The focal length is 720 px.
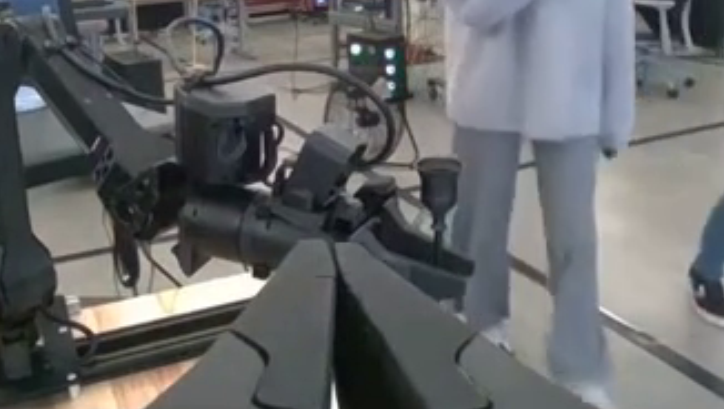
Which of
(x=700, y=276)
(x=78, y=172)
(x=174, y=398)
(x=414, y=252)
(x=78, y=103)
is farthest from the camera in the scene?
(x=700, y=276)

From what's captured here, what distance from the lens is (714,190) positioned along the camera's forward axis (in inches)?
142.19

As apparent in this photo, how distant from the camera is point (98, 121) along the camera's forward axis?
21.95 inches

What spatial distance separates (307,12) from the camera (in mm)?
5384

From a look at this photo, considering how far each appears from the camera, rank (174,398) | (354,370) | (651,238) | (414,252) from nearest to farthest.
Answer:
(174,398) < (354,370) < (414,252) < (651,238)

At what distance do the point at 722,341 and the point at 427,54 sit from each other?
329.1 centimetres

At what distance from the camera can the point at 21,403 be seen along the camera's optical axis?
0.74 m

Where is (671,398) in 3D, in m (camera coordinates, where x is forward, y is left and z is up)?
(2.183, -0.848, -0.534)

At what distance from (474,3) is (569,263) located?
782 millimetres

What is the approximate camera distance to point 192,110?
19.04 inches

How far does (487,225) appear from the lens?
202.1 cm

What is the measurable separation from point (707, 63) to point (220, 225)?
18.805 ft

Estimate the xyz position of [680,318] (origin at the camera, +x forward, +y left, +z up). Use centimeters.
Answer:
(256.5, -103.2, -36.8)

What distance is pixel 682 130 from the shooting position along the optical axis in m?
4.45

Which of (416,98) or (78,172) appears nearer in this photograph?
(78,172)

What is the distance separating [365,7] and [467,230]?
3.52 meters

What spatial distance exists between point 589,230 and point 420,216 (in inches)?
62.94

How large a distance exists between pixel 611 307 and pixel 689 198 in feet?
3.73

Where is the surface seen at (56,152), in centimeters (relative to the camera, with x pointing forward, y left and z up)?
(115.9, 51.6, 8.7)

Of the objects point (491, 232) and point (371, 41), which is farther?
point (371, 41)

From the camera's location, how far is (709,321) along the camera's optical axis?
255.3 cm

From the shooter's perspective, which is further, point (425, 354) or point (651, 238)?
point (651, 238)

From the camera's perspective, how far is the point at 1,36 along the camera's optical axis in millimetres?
595
